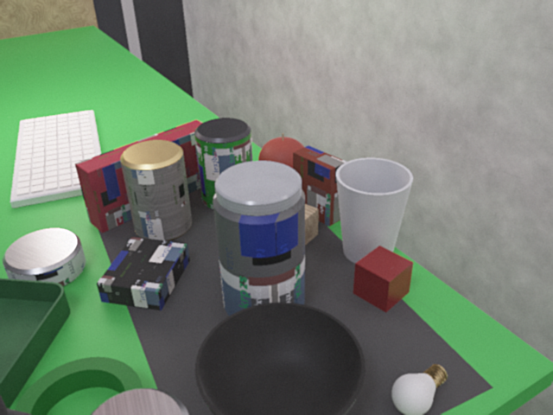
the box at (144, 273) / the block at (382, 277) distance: 25.2cm
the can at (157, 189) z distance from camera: 62.7cm
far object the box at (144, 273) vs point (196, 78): Point (196, 78)
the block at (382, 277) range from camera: 53.8cm
